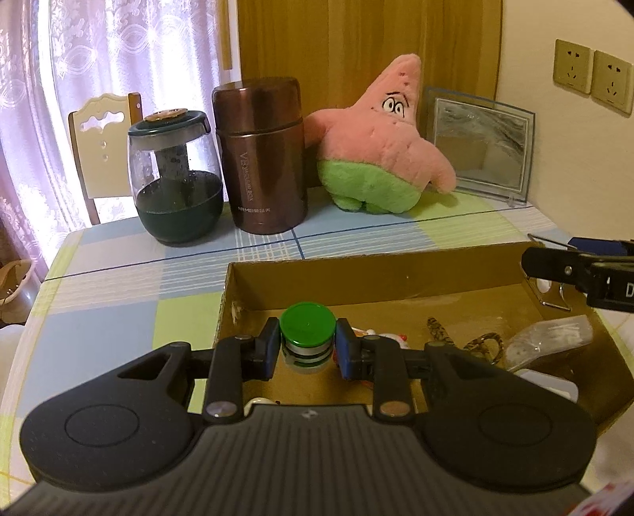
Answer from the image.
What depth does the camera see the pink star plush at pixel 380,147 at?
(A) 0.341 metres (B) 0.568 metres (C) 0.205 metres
A

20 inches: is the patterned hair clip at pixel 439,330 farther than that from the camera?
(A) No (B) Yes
A

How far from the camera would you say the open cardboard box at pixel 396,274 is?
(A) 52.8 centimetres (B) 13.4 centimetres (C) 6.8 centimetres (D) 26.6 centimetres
D

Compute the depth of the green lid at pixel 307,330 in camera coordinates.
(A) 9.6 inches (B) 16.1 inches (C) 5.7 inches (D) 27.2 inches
C

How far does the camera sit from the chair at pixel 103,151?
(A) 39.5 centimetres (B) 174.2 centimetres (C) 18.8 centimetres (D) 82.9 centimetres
D

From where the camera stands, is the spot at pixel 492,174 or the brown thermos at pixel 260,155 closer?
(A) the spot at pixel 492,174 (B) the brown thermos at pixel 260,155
B

